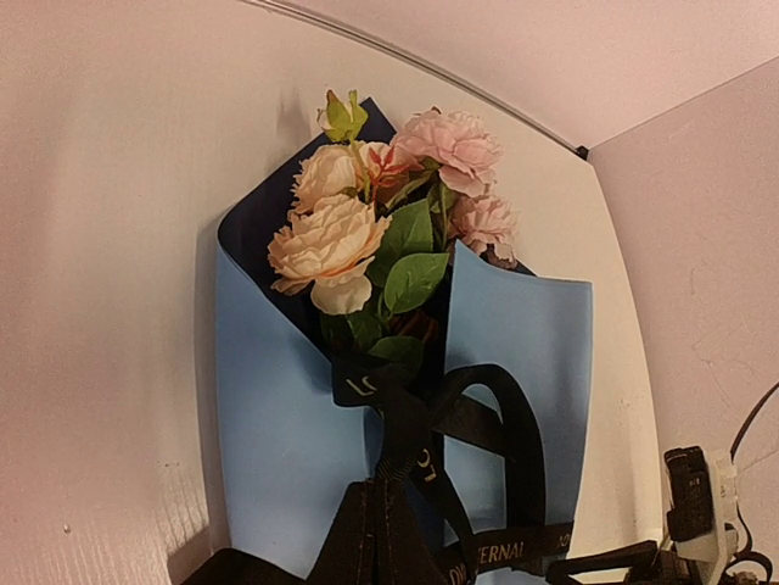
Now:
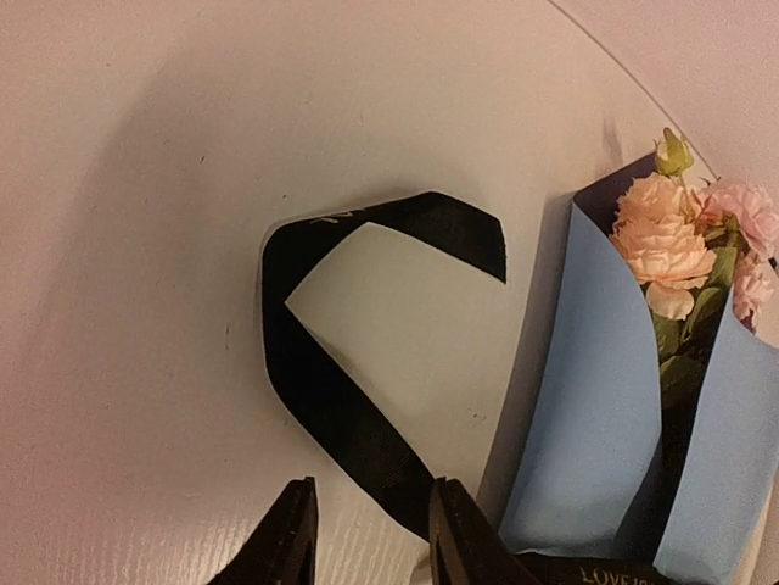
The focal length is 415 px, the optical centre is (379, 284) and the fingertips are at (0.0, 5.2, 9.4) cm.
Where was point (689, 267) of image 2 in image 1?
[349, 253]
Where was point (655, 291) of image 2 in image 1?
[321, 289]
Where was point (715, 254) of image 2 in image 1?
[390, 221]
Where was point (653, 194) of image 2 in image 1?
[311, 177]
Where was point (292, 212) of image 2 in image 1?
out of view
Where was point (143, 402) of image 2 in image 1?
out of view
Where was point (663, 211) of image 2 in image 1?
[320, 195]
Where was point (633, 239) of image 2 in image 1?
[281, 245]
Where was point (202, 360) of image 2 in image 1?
out of view
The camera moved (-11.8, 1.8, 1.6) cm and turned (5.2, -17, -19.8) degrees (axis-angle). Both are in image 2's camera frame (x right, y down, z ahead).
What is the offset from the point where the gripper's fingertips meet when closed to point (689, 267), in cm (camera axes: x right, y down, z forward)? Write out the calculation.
Same point in image 1: (349, 253)
Lens distortion: too large to triangulate
Depth by eye ≈ 17.6 cm
Right of the camera ≈ 16.3 cm
Down from the camera ≈ -0.9 cm
Offset = (right, down, depth) − fingertips = (16.3, -0.9, 17.6) − (0.0, 5.2, 9.4) = (16.3, -6.1, 8.2) cm
Between the fingers? no
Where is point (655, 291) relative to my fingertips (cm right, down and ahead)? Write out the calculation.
Same point in image 1: (321, 289)
Lens distortion: too large to triangulate
Depth by eye ≈ 18.6 cm
Right of the camera ≈ 14.6 cm
Down from the camera ≈ 0.4 cm
Offset = (right, down, depth) − fingertips = (14.6, 0.4, 18.6) − (0.0, 5.2, 9.4) = (14.6, -4.8, 9.2) cm
Between the fingers? no
